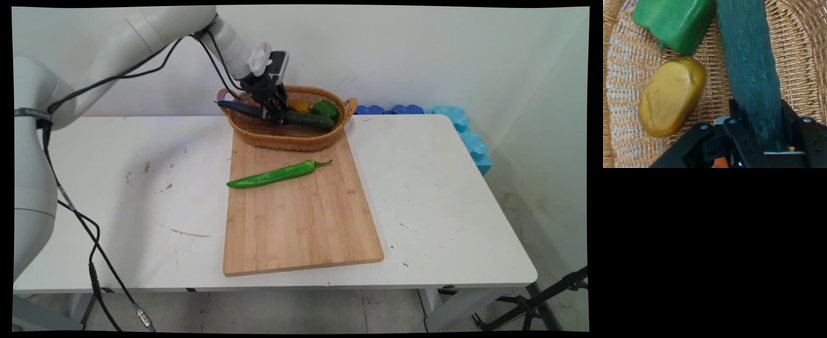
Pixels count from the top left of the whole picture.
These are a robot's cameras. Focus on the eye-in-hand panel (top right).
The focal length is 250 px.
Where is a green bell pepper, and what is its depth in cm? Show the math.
Location: (674, 15)
Edge pixels: (633, 20), (711, 20)
Apparent size = 711 − 633 = 78 px
Real size ≈ 7.6 cm
Distance from the camera = focal length × real size ÷ apparent size = 250 × 7.6 ÷ 78 = 24.4 cm
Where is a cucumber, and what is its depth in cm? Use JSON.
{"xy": [750, 64], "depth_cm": 16.5}
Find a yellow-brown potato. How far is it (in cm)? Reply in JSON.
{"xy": [671, 96], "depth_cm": 23.3}
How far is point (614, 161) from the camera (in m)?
0.264
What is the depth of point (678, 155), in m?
0.117
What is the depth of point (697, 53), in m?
0.281
